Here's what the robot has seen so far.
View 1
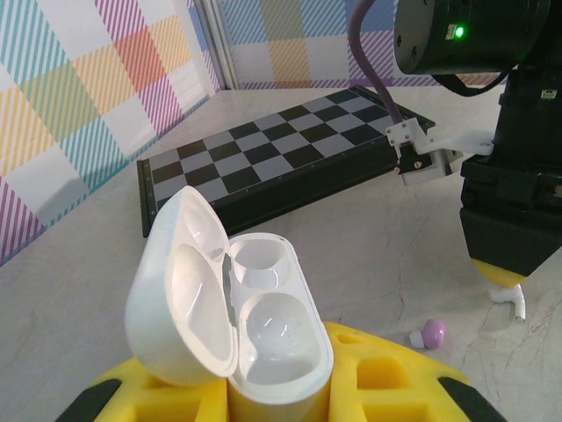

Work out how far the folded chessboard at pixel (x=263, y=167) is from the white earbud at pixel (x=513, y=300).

27.4cm

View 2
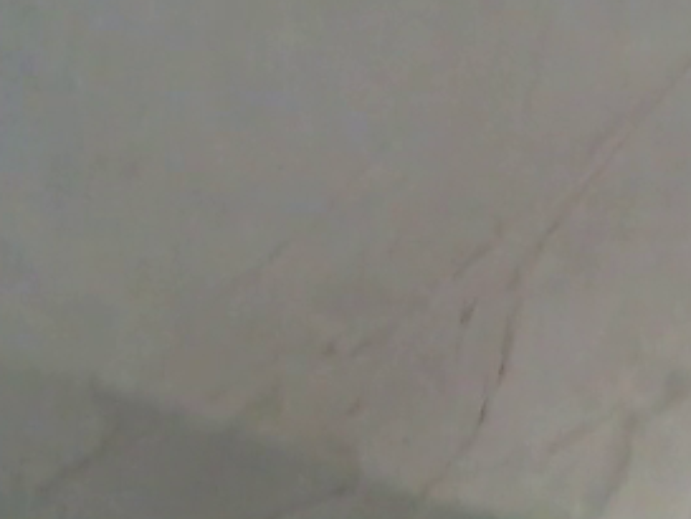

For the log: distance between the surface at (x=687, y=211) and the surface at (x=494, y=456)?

5.8cm

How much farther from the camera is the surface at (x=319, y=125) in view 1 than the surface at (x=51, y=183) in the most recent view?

27.7cm

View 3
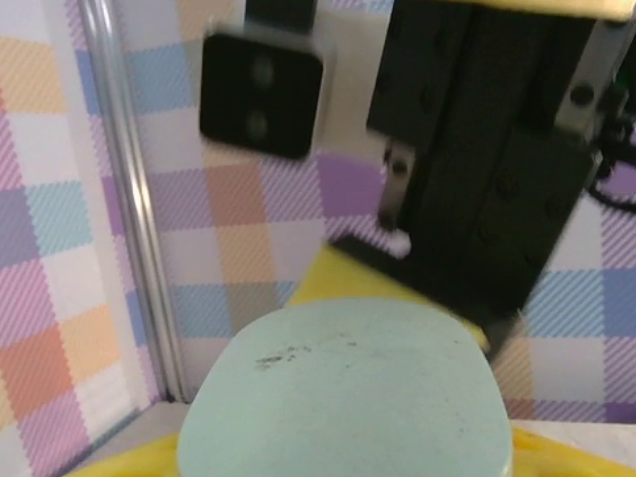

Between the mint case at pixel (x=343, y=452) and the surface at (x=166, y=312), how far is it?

81.5cm

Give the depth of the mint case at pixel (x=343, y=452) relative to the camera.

5.4cm

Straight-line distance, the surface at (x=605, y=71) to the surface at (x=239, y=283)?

69.8cm

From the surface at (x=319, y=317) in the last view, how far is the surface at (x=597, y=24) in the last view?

10.6cm

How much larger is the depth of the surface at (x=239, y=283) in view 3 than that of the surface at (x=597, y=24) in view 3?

66.4cm

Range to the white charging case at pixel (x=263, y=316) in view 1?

7.8cm

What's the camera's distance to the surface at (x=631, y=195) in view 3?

55.1cm

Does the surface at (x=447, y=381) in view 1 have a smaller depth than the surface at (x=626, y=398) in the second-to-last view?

yes

